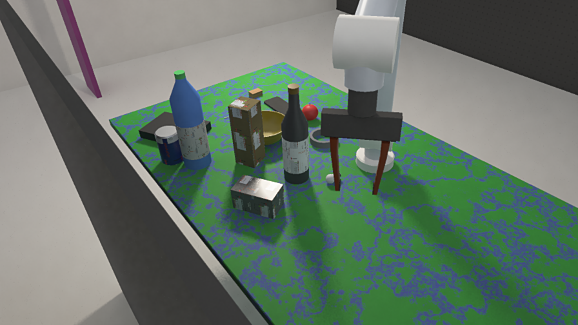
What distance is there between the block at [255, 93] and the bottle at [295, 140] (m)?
About 0.60 metres

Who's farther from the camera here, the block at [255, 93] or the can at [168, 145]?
The block

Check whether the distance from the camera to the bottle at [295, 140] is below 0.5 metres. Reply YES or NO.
NO

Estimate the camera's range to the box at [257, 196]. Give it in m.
About 1.08 metres

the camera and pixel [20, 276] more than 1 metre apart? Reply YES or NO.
YES

